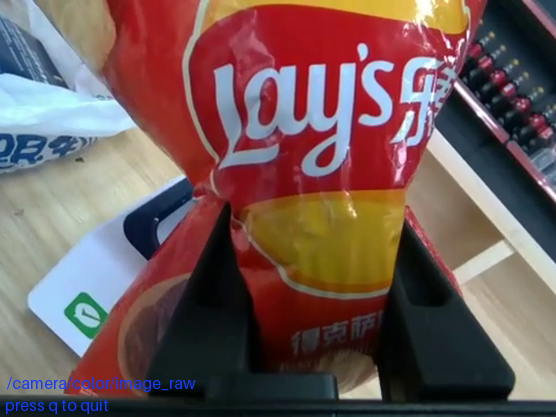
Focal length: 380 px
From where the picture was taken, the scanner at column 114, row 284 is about 16.6 cm away.
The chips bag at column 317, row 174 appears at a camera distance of 6.5 cm.
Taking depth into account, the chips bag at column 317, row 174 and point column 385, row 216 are 1.5 cm apart.
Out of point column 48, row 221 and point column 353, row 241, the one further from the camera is point column 48, row 221.
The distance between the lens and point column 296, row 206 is 6.5 cm.
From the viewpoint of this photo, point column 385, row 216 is 6.8 cm away.
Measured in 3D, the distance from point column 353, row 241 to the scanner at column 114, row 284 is 13.3 cm.
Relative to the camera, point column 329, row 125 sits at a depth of 6.4 cm.
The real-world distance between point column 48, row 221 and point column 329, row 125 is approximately 20.9 cm.
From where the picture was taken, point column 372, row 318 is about 7.7 cm away.
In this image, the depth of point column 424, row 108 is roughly 7.0 cm.
